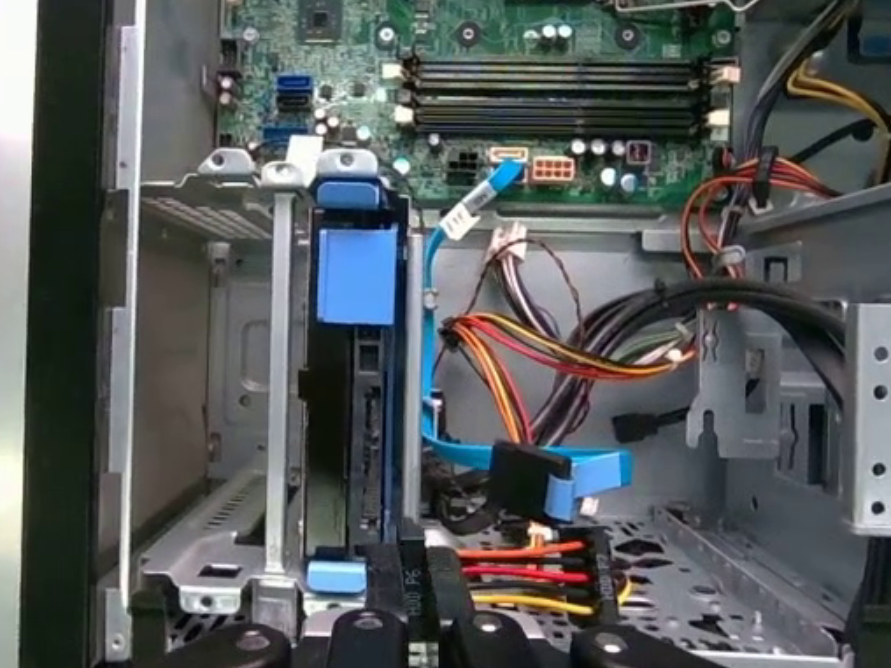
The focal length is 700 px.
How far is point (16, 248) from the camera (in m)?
0.362
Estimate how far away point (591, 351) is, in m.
0.286
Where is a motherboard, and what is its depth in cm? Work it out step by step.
Pixel: (432, 25)
Endpoints: (224, 38), (734, 45)
Span in pixels = √((734 − 224)² + (45 − 38)²) = 510 px
Real span ≈ 24.2 cm
Distance = focal length × real span ÷ span in pixels = 700 × 24.2 ÷ 510 = 33.2 cm
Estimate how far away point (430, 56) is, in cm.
32.7
